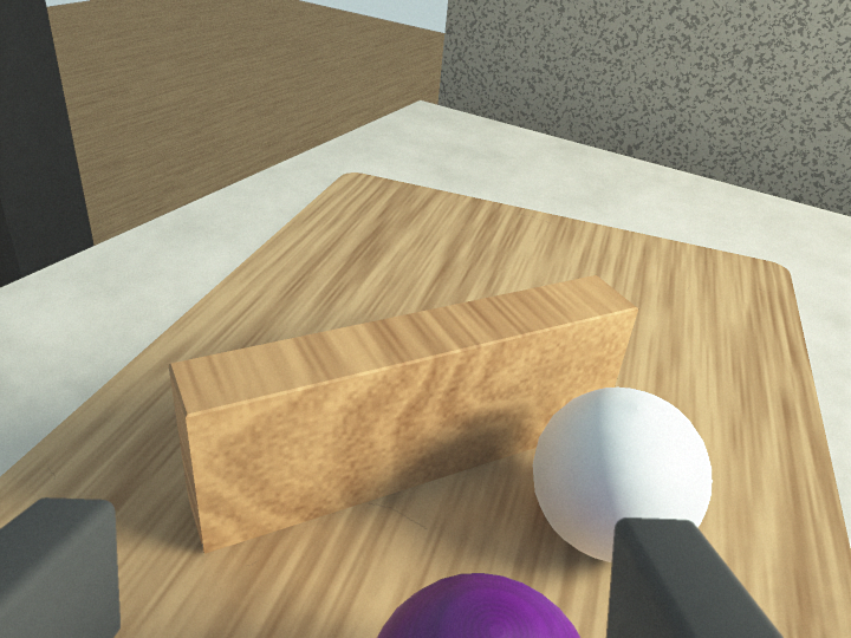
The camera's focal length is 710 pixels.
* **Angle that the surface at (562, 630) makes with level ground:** 37°
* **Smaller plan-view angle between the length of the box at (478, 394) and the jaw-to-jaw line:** 28°
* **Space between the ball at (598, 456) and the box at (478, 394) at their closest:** 1.7cm
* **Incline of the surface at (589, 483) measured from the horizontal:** 63°
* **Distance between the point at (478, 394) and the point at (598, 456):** 6.0cm
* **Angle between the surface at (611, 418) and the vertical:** 67°
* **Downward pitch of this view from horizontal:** 34°
